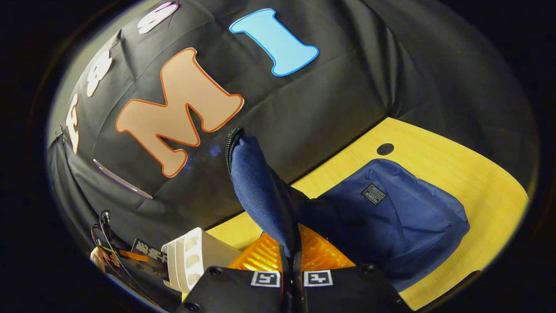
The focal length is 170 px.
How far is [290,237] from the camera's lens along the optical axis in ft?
0.318

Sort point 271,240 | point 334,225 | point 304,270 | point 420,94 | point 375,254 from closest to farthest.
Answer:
point 304,270, point 271,240, point 375,254, point 334,225, point 420,94

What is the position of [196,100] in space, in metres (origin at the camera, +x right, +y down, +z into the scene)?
(-0.223, -0.167, 0.373)

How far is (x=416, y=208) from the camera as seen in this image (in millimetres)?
166

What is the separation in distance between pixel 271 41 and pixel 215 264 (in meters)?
0.632

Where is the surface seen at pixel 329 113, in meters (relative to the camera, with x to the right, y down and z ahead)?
(0.141, -0.136, 0.416)

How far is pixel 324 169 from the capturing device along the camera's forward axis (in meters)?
0.463

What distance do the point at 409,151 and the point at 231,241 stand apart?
23.75 inches

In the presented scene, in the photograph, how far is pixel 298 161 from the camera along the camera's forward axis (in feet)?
1.560

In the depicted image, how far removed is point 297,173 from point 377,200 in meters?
0.290

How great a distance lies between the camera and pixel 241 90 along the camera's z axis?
0.377 meters

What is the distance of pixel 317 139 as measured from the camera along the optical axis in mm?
450

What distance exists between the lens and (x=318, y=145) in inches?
18.05

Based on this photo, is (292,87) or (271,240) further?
(292,87)

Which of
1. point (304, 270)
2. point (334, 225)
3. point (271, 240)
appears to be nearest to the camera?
point (304, 270)

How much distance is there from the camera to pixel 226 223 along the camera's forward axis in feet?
1.883

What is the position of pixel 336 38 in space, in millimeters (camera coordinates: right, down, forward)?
(151, -375, 313)

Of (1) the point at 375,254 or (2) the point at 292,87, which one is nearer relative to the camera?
(1) the point at 375,254

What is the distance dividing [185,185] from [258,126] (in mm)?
329

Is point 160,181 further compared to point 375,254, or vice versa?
point 160,181

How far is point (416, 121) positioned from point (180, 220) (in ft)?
3.297

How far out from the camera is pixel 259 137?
43.2 cm

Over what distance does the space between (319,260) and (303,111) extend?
39.4 cm
